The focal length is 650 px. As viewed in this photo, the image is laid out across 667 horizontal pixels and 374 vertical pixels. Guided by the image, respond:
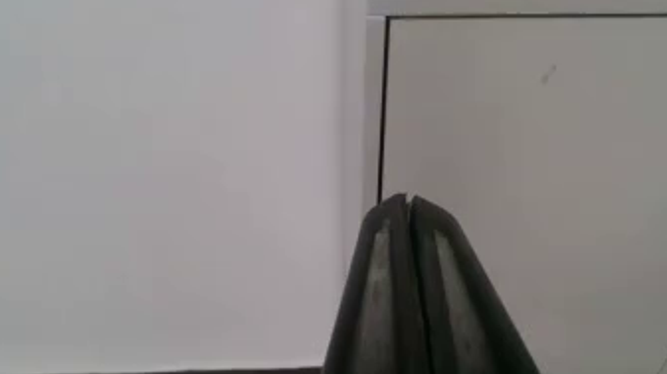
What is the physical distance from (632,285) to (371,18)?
8.87 inches

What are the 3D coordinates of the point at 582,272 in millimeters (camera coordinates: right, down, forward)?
(137, 47, 349)

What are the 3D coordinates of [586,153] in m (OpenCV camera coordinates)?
(0.117, -0.015, 0.296)

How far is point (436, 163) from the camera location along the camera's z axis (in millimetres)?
293

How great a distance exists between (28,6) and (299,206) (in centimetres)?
26.5

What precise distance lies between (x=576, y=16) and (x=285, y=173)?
0.351 meters

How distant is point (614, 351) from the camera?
399mm

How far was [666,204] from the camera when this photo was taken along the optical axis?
0.320m

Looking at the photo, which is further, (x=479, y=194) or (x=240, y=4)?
(x=240, y=4)

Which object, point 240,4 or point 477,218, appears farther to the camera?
point 240,4

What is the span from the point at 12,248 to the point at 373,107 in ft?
1.582

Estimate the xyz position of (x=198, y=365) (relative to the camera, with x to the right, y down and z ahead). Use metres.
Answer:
(-0.157, 0.208, 0.742)

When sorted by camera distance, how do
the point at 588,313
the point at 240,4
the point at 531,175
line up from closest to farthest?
the point at 531,175, the point at 588,313, the point at 240,4

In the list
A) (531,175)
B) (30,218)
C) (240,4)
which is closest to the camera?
(531,175)

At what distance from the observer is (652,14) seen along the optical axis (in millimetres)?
258

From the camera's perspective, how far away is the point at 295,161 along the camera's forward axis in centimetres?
56.8

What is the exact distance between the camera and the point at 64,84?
1.711 ft

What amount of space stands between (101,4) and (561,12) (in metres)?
0.352

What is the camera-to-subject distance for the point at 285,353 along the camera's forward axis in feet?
2.418

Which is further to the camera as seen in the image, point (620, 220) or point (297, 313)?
point (297, 313)

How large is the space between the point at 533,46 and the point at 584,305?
0.581 feet

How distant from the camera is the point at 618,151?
0.974 ft

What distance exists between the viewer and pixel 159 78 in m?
0.521
